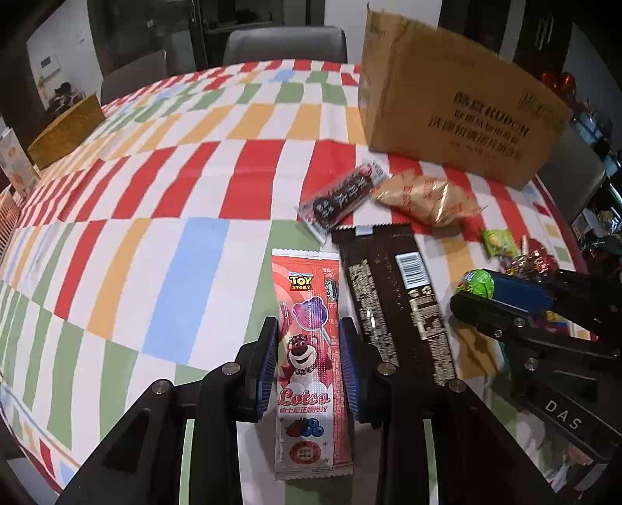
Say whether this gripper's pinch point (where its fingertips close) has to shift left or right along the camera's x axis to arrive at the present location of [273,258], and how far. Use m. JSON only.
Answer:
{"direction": "left", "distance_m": 0.019}

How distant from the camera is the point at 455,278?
0.152 metres

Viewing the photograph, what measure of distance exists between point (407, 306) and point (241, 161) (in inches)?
7.54

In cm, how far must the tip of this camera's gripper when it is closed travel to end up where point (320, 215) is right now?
7.3

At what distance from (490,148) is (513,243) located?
0.108 meters

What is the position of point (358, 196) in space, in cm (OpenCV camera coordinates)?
(3.8, -5.1, 17.4)

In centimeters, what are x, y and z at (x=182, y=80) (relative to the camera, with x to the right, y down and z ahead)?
(-32.6, -47.4, 41.6)

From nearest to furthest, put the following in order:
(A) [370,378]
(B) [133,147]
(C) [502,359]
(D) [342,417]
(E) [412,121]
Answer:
(A) [370,378]
(D) [342,417]
(C) [502,359]
(E) [412,121]
(B) [133,147]

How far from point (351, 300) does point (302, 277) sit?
0.127 feet

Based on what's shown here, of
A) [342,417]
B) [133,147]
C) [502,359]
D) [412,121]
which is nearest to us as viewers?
[342,417]

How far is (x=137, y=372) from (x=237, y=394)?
0.103 m

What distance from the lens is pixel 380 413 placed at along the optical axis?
6.5cm

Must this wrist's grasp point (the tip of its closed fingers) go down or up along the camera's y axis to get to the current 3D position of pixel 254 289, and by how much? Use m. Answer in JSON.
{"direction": "up", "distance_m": 0.019}

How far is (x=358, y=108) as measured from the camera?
0.280m

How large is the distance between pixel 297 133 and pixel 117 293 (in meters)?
0.236

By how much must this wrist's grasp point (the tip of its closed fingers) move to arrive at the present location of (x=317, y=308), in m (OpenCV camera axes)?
(0.005, -0.013, -0.015)

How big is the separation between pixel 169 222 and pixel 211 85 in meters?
0.391

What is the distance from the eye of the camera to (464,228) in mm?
176

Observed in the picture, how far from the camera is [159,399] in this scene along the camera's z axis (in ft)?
0.187

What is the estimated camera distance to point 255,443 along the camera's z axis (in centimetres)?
10.1

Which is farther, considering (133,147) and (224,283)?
(133,147)

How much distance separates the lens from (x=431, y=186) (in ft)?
0.489

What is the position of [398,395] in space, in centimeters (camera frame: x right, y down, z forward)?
(2.8, 4.1, 6.3)

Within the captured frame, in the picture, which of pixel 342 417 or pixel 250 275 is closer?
pixel 342 417

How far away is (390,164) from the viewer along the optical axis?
21.3 centimetres

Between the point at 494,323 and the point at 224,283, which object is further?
the point at 224,283

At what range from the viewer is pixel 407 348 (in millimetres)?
114
